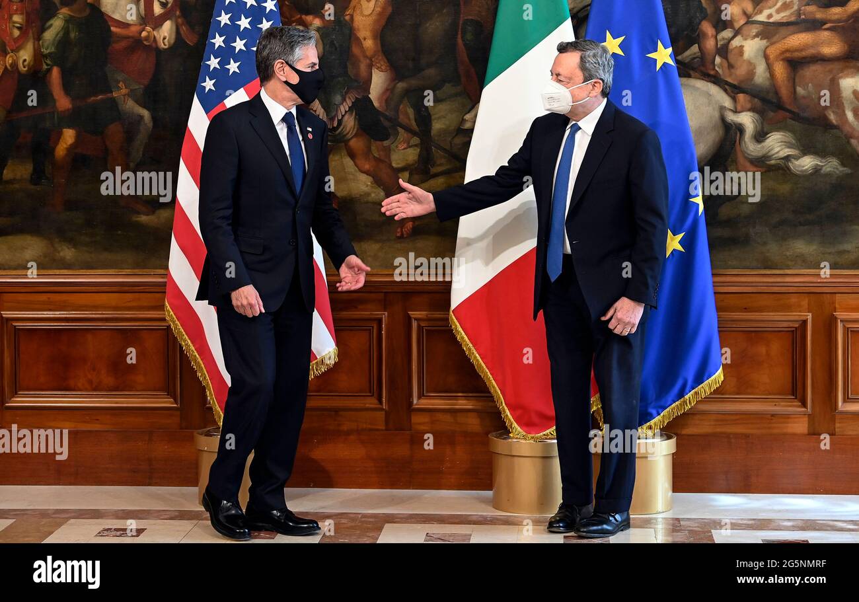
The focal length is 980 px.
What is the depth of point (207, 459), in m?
4.660
